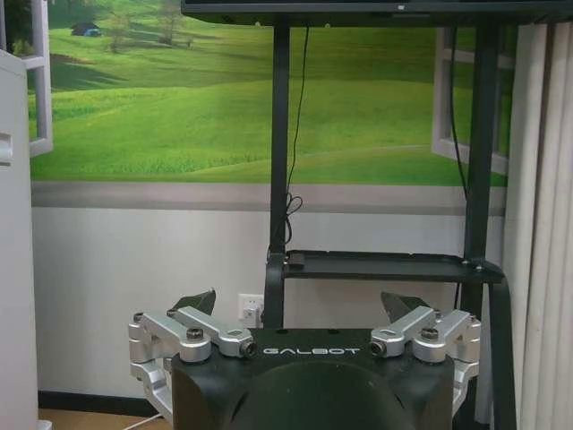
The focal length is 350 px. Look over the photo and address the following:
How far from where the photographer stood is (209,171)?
42.25 inches

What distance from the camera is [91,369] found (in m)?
1.177

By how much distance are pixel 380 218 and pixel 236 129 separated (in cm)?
50.5

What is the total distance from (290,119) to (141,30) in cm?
52.7

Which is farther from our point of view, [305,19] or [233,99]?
[233,99]

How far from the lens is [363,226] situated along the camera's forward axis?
1.046 metres

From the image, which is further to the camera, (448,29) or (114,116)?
(114,116)

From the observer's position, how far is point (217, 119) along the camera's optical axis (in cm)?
105.5

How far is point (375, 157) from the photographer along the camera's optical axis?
1.023 meters

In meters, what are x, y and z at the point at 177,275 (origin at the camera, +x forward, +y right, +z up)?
(1.116, -0.331, -0.182)

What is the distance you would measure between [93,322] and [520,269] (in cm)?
128.1

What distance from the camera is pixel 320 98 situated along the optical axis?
1021 mm

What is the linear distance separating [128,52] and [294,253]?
0.789m

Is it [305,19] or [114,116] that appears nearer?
[305,19]

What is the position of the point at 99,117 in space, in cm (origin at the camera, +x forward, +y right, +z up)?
(108.8, -56.8, 31.4)

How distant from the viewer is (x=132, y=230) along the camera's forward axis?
1.115 m

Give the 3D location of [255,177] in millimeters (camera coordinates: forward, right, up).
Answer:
(1062, -79, 122)

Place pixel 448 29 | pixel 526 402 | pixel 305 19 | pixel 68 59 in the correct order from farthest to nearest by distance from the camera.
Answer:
1. pixel 68 59
2. pixel 448 29
3. pixel 526 402
4. pixel 305 19

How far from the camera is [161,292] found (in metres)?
1.126

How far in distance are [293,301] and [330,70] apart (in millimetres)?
698

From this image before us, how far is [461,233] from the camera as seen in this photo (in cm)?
102.3

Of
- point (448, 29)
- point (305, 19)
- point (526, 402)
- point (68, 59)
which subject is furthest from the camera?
point (68, 59)

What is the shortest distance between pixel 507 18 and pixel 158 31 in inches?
36.25
